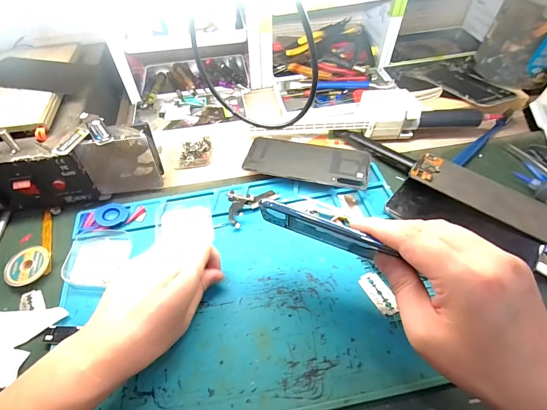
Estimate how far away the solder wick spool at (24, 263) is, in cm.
33.7
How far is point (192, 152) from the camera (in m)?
0.420
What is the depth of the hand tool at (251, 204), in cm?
36.8
